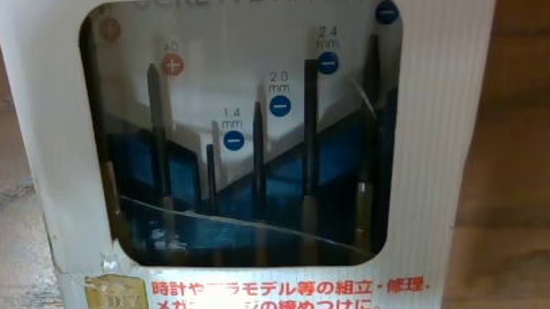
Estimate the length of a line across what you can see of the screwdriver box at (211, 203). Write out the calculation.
Real size ~ 7.2 cm
Opposite edges: (42, 203), (456, 203)
Size in the image = 456 - 42 = 414 px
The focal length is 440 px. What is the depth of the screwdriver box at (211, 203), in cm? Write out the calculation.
Distance = focal length * real size / size in the image = 440 * 7.2 / 414 = 7.7 cm
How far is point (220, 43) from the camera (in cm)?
8.2
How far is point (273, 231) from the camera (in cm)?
8.2
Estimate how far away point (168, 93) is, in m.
0.084
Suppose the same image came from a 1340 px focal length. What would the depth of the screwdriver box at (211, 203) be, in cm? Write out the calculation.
Distance = focal length * real size / size in the image = 1340 * 7.2 / 414 = 23.3 cm
